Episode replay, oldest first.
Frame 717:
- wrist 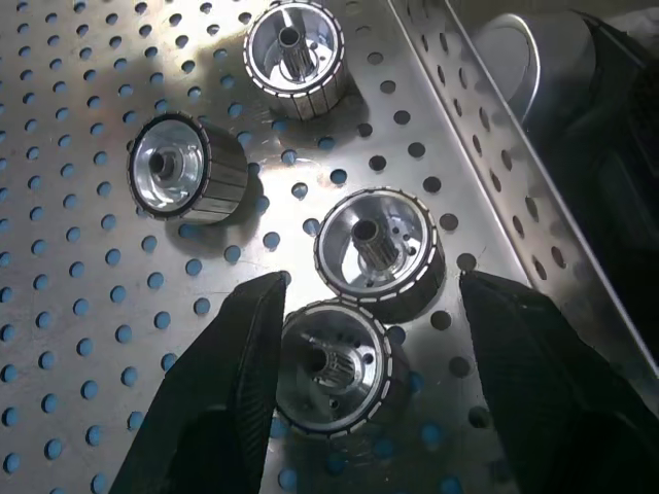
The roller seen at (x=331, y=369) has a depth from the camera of 11.1 cm.
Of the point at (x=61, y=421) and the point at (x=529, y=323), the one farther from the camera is the point at (x=61, y=421).
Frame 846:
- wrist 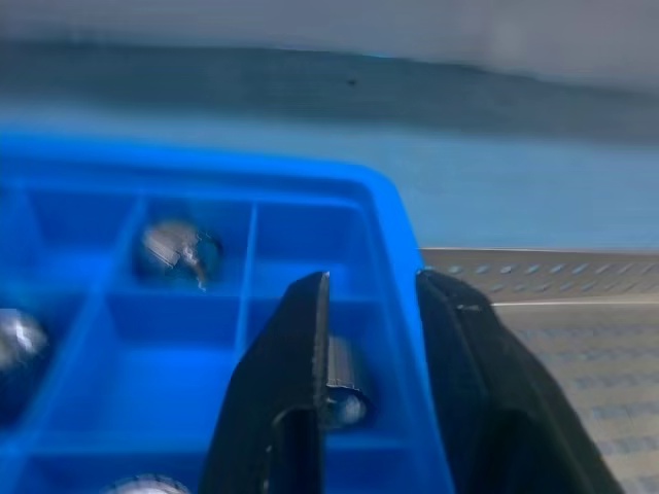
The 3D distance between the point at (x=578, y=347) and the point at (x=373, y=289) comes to 13.7 cm.
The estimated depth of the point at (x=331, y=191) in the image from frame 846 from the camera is 20.3 cm.
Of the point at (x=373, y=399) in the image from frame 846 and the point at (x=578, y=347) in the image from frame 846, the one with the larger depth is the point at (x=578, y=347) in the image from frame 846.
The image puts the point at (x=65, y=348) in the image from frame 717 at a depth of 14.6 cm.
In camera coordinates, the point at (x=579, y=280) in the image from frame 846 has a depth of 25.0 cm.
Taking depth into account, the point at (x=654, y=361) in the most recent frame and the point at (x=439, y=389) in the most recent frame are 21.7 cm apart.
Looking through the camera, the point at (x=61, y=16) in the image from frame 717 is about 19.7 cm away.
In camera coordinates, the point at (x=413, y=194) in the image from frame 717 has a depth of 14.1 cm.
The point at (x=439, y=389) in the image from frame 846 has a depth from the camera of 7.9 cm.
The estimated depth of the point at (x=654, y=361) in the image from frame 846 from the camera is 22.2 cm.
